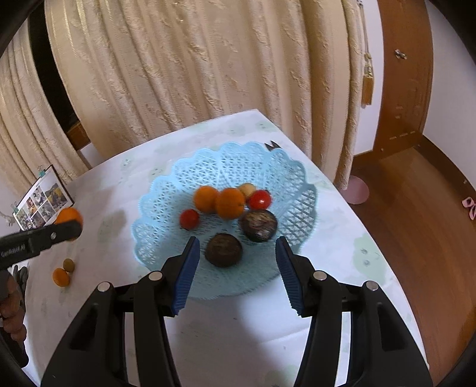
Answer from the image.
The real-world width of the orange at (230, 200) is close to 3 centimetres.
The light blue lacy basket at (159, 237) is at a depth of 21 centimetres.
